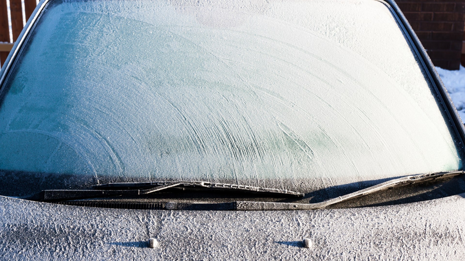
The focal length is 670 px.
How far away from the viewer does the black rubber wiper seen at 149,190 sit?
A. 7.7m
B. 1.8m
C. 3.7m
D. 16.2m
B.
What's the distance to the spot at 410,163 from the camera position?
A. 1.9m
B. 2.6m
A.
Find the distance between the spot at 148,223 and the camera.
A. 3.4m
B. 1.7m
B.
